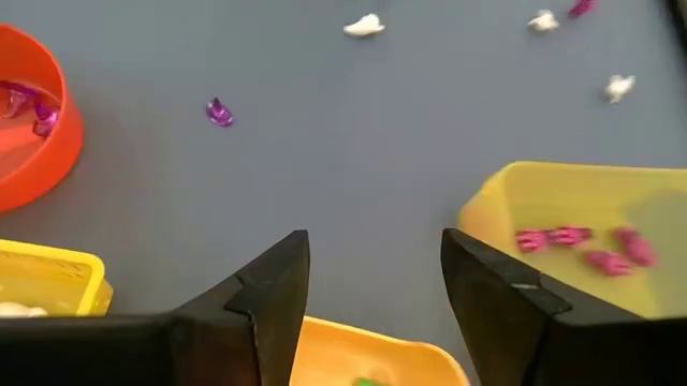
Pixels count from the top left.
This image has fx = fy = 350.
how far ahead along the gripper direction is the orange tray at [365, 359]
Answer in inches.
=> 2.8
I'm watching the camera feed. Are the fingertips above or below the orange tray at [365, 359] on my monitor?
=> above
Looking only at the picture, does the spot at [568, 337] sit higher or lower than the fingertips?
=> lower
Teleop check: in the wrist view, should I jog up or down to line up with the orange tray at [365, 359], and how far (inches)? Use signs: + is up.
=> -4.7
